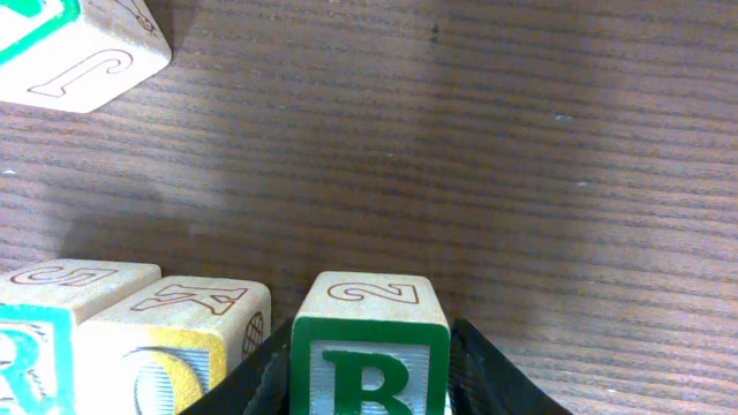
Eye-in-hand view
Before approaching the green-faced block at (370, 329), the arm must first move 0 centimetres to the right and 2 centimetres up.
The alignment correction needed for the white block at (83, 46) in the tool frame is 5 centimetres to the left and 7 centimetres up.
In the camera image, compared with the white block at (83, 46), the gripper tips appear lower.
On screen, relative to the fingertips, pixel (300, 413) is lower.
